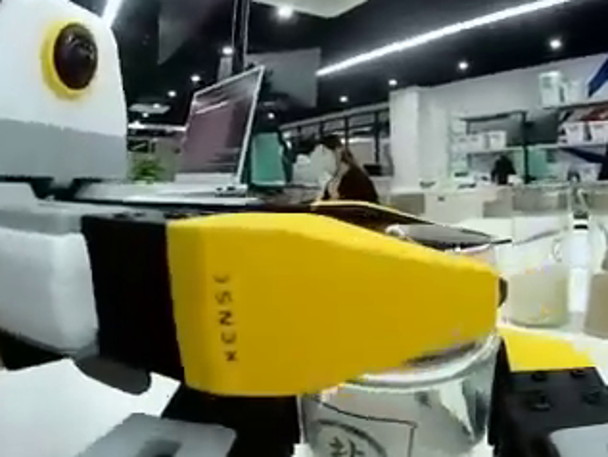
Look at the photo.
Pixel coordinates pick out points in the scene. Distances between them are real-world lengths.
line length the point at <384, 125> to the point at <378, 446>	5.90 metres.
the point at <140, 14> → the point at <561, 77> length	5.25 metres.
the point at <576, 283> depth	0.39 metres.
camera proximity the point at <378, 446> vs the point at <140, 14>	The point at <378, 446>.
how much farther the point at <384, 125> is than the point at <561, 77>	1.46 metres.
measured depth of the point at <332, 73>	5.45 metres.
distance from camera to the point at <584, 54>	4.13 metres.
